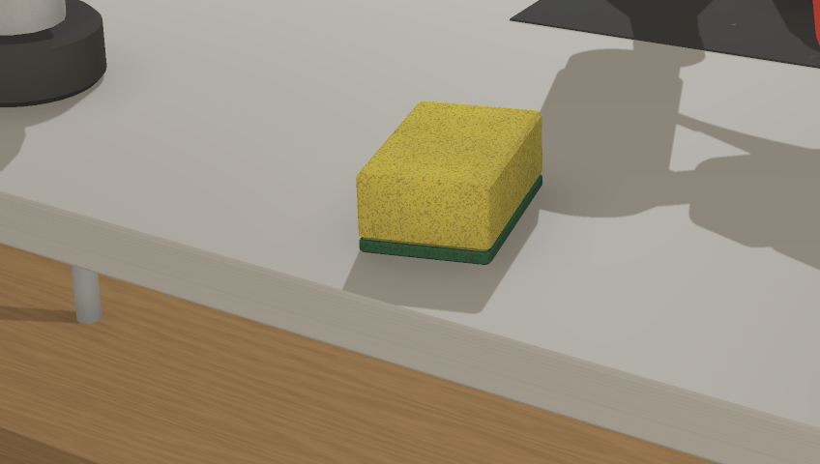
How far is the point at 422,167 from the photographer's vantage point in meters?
1.003

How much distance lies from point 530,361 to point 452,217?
93 millimetres

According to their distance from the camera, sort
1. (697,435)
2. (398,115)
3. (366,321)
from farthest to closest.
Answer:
(398,115) > (366,321) > (697,435)

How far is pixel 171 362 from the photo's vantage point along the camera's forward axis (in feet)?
7.961

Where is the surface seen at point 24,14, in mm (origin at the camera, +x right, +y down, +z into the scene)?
(-203, -115, 1192)

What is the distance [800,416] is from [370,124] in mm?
360

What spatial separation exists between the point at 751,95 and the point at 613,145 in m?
0.100

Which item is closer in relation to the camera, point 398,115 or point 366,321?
point 366,321

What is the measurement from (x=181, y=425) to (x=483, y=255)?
1.344m

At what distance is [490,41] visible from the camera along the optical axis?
1.266 m

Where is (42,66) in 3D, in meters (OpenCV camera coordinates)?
(-0.193, -0.087, 1.186)

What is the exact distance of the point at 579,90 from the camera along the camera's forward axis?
3.907 feet

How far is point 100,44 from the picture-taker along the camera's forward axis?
3.993ft

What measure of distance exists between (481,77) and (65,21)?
0.225 m

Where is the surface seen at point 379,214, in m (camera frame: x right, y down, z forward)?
(-0.014, -0.008, 1.003)

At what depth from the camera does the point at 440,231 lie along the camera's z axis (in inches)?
39.24

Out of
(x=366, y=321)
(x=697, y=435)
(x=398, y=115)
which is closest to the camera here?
(x=697, y=435)

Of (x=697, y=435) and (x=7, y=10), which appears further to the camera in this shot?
(x=7, y=10)

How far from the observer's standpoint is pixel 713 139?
1.122 m

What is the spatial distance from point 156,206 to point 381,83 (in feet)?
0.616

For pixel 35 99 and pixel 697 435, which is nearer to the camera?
pixel 697 435

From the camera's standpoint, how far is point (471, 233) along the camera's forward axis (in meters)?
0.992

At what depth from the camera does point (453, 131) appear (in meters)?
1.040
